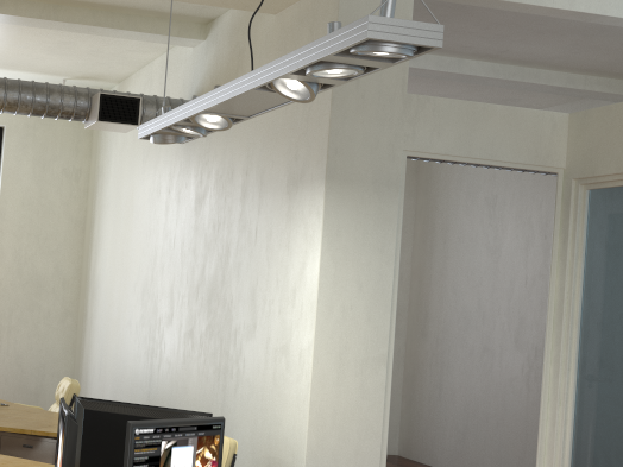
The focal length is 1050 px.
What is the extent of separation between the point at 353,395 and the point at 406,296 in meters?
8.20

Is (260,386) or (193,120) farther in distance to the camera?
(260,386)

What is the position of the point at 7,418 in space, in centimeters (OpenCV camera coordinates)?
(-255, 160, 874)

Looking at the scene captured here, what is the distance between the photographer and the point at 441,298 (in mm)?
14759

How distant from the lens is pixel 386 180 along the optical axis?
7.49 metres

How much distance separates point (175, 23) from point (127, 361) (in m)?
3.67

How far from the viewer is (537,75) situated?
11277 millimetres

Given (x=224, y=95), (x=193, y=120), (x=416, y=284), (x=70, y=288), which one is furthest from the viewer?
(x=416, y=284)

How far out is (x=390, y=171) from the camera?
24.6ft

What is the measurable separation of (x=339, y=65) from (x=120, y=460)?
2580mm

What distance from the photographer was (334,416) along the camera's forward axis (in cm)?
726

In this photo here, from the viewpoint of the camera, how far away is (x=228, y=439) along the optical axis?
7118 mm

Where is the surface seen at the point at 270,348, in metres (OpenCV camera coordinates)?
(-0.30, 0.84, 7.83)

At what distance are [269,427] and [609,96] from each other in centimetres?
586

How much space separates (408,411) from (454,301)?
179 centimetres

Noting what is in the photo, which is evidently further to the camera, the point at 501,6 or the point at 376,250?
the point at 501,6

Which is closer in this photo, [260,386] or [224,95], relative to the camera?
[224,95]

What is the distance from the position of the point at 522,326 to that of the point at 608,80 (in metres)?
3.09

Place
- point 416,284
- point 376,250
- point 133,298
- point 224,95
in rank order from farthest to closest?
point 416,284 → point 133,298 → point 376,250 → point 224,95

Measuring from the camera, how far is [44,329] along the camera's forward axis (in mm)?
13256

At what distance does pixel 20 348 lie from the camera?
43.0 ft

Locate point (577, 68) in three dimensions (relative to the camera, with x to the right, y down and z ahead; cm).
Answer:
(246, -159, 1122)

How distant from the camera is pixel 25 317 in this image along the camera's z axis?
13154 mm
